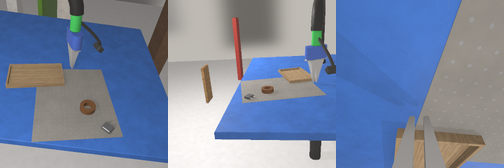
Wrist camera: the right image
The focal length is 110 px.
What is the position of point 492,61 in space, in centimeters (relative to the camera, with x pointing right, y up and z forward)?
(7.0, 2.2, 10.0)

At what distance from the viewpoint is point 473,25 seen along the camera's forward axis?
0.08 m

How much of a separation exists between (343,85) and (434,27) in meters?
0.11

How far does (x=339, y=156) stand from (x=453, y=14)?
325 millimetres

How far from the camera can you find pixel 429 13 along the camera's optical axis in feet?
0.26

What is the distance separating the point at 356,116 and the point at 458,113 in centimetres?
14.3

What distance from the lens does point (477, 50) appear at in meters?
0.09

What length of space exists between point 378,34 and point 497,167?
1.360 ft

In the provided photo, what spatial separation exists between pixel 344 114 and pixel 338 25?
0.383 ft

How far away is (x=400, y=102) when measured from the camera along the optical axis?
0.14 meters

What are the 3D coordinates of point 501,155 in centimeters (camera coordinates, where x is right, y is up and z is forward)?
(18.4, -15.9, 23.3)

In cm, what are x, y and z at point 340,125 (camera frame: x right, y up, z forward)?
(-12.1, -6.3, 16.5)

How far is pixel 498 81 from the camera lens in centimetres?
11.4

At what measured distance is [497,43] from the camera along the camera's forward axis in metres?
0.09

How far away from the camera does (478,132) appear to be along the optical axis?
176mm

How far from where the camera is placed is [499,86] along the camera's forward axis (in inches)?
4.65

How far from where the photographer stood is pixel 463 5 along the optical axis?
75mm
